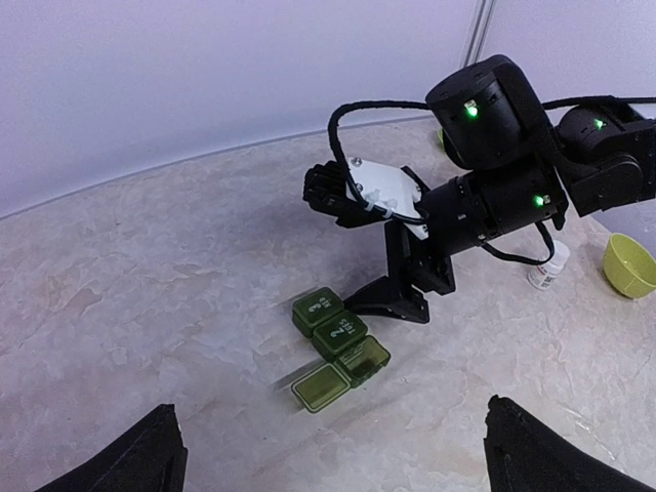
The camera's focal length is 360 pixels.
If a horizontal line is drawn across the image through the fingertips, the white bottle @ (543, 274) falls above it.
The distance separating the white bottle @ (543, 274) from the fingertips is 38.6 cm.
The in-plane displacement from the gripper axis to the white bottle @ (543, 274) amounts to 25.8 cm to the right and 11.1 cm down.
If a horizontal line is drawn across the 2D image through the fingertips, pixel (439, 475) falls below it.
